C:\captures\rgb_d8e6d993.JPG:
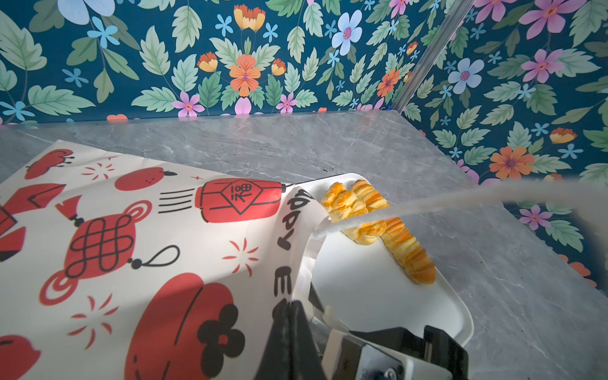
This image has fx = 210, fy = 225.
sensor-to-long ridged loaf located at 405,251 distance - 0.358 metres.
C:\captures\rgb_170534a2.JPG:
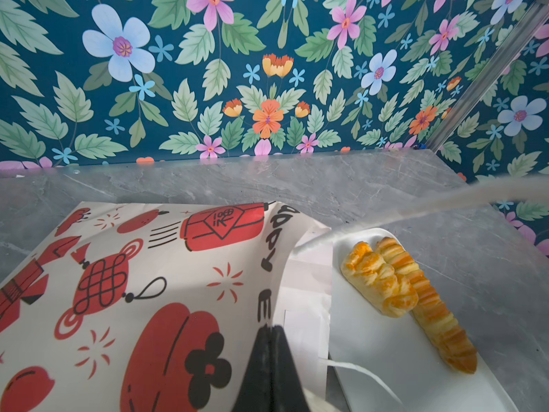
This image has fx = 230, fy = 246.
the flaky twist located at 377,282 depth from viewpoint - 0.338 metres.
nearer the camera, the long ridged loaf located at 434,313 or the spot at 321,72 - The long ridged loaf located at 434,313.
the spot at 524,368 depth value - 0.347 metres.
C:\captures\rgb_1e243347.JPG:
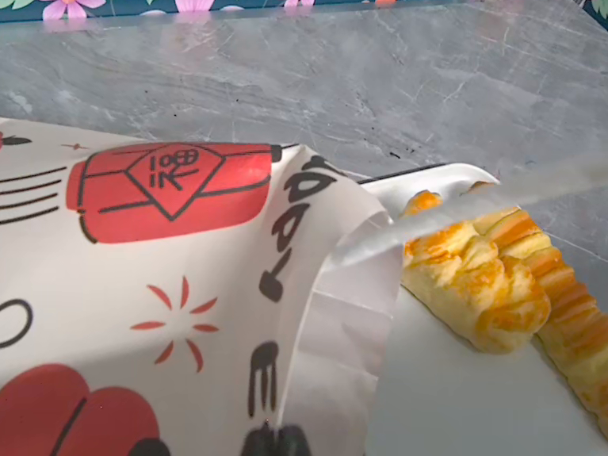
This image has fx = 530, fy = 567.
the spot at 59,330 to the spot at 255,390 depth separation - 0.036 metres.
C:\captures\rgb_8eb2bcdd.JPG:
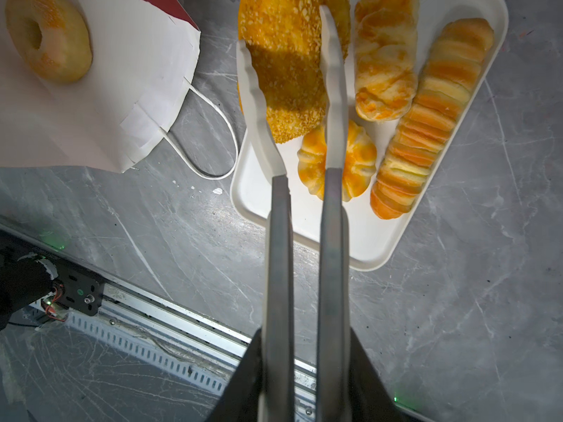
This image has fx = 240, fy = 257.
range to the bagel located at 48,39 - 0.281 metres.
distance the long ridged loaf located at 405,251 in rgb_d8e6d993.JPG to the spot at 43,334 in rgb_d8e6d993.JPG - 0.393 metres.
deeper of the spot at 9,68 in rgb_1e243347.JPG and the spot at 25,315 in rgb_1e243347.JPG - The spot at 9,68 in rgb_1e243347.JPG.
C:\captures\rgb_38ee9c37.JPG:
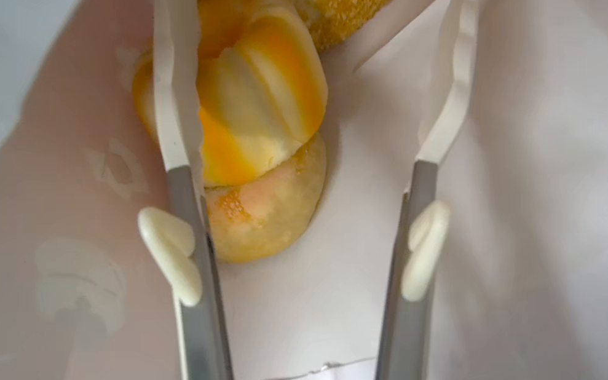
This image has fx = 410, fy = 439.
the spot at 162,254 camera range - 0.086 metres.
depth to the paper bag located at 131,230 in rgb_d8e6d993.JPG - 0.126 metres.
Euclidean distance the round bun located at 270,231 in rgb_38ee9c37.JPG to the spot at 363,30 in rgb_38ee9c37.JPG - 0.109 metres.
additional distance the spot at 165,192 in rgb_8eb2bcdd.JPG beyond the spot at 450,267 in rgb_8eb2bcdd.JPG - 0.060 metres.
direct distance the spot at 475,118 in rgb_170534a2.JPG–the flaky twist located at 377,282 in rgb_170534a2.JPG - 0.645 metres.
